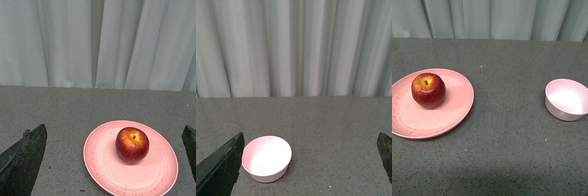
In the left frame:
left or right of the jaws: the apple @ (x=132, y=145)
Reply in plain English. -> To reach the apple @ (x=132, y=145), the hand has to go right.
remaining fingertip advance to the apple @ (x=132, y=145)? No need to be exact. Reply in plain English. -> The apple @ (x=132, y=145) lies ahead of the gripper tips, along the gripper axis, by 18 centimeters.
